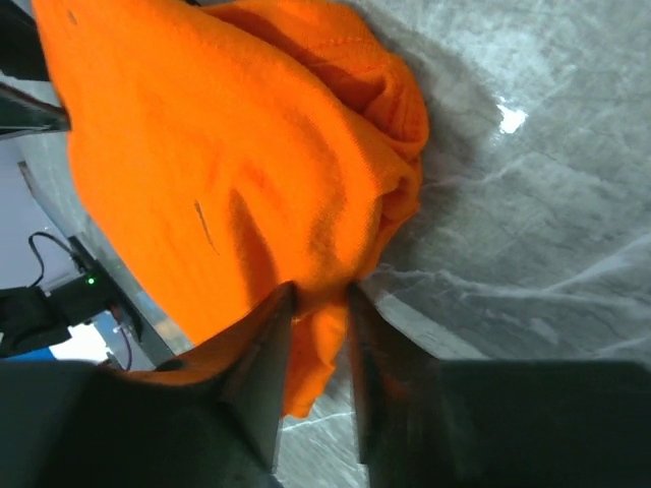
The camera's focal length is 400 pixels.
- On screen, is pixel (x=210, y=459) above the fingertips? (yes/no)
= No.
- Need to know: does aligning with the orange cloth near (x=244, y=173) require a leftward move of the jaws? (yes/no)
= Yes.
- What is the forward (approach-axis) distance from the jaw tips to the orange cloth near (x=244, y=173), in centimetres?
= 2.5
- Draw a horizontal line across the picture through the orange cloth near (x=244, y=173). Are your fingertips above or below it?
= Below.
